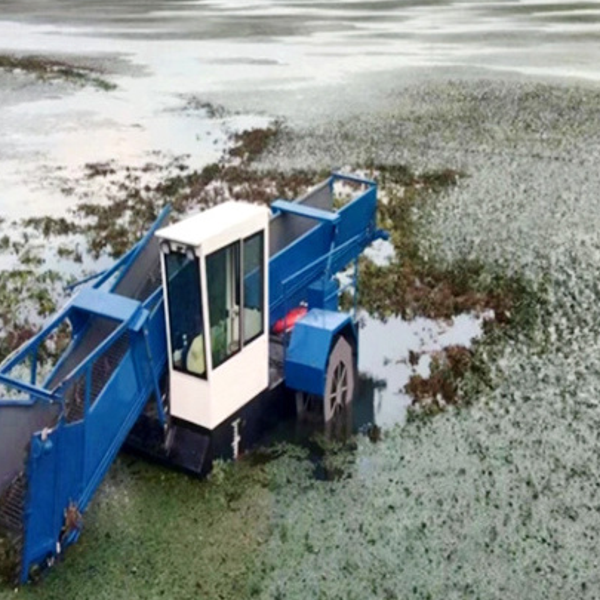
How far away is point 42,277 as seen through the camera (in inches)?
585

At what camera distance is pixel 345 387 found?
35.0 ft

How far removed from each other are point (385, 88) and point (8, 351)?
25.1 metres

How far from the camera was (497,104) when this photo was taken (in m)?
30.8

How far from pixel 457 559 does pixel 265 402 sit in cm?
266

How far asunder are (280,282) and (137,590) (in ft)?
12.7

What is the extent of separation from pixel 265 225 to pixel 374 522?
2.77 metres

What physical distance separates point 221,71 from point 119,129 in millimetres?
14522

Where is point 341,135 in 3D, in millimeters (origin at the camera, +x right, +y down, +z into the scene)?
(1095, -4379, 26240)

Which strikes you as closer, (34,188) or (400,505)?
(400,505)

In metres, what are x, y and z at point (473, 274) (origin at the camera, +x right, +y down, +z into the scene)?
(2.62, -0.38, 14.95)

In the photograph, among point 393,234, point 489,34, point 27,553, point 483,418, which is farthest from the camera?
point 489,34

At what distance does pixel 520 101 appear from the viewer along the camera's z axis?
1235 inches

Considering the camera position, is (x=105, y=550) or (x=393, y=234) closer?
(x=105, y=550)

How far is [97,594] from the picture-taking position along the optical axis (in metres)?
7.40

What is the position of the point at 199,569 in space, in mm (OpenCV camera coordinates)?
(-808, 2162, 7749)

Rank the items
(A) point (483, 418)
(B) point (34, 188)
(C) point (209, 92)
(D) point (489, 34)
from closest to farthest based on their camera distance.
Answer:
(A) point (483, 418)
(B) point (34, 188)
(C) point (209, 92)
(D) point (489, 34)

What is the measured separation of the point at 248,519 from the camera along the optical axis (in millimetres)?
8454

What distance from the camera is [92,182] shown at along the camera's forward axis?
69.2 feet

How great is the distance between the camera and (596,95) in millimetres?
32014

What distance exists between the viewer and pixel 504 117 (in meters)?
28.5

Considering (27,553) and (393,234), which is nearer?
(27,553)

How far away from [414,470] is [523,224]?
9306 millimetres
